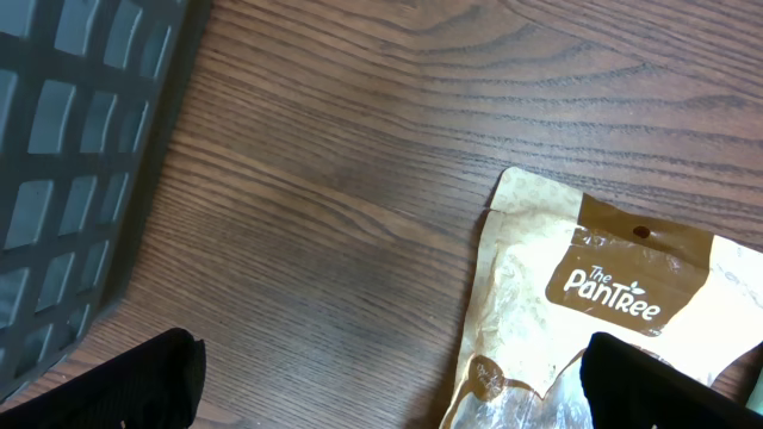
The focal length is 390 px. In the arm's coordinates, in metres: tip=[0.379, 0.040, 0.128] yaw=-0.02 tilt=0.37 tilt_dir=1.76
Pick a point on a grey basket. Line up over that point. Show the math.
Grey basket: at (91, 51)
Where the gripper would land: (400, 249)
Error right in the image ≈ -0.113 m
Error up in the image ≈ 0.089 m
Image right, in the arm's axes = (cos(yaw), sin(yaw)) = (cos(-0.02), sin(-0.02)) = (1.000, -0.020)
Image up, in the arm's axes = (-sin(yaw), cos(yaw)) = (0.020, 1.000)
Move = error right × image right + error up × image up = -0.113 × (1.000, -0.020) + 0.089 × (0.020, 1.000) = (-0.111, 0.091) m
Goal = tip + move = (0.379, 0.040) + (-0.111, 0.091) = (0.268, 0.131) m
Distance to move = √((-0.111)² + 0.091²) = 0.144 m
Lined up before the move (within 0.02 m)? 0.144 ≥ 0.02, so no
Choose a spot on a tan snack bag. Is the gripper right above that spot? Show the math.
Tan snack bag: at (589, 268)
Where the gripper would land: (400, 249)
Error right in the image ≈ 0.101 m
Error up in the image ≈ -0.004 m
Image right, in the arm's axes = (cos(yaw), sin(yaw)) = (cos(-0.02), sin(-0.02)) = (1.000, -0.020)
Image up, in the arm's axes = (-sin(yaw), cos(yaw)) = (0.020, 1.000)
Move = error right × image right + error up × image up = 0.101 × (1.000, -0.020) + (-0.004) × (0.020, 1.000) = (0.101, -0.006) m
Goal = tip + move = (0.379, 0.040) + (0.101, -0.006) = (0.480, 0.034) m
Distance to move = √(0.101² + (-0.006)²) = 0.101 m
Lined up (within 0.02 m)? 0.101 ≥ 0.02, so no
